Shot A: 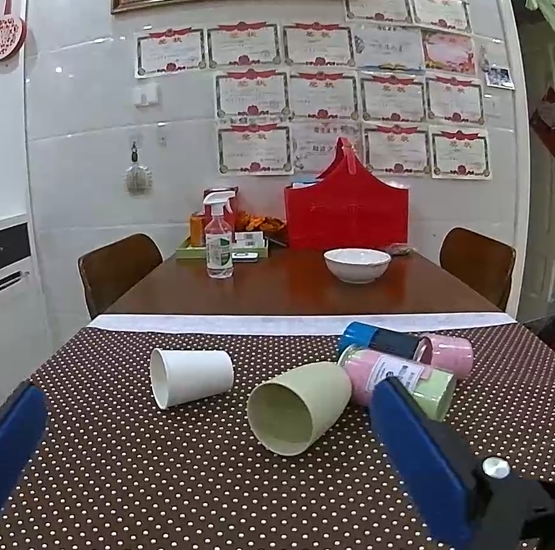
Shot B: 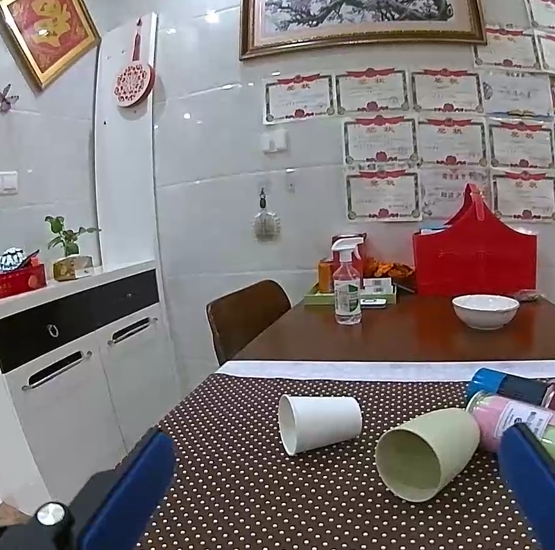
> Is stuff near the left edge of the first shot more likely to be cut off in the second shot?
No
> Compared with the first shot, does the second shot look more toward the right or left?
Left
